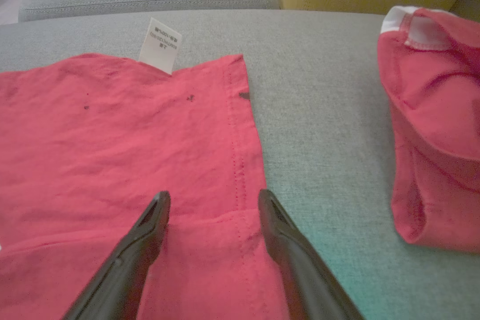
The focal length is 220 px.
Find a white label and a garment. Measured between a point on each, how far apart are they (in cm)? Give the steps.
White label: pixel (163, 39), depth ≈ 16.6 cm
Garment: pixel (60, 139), depth ≈ 13.8 cm
Gap across the image ≈ 9.8 cm
Depth gap = 16.6 - 13.8 = 2.8 cm
Straight-line distance = √(gap across the image² + depth gap²) = √(9.8² + 2.8²) = 10.2 cm
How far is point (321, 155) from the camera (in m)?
0.142
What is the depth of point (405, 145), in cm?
11.9
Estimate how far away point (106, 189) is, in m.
0.116
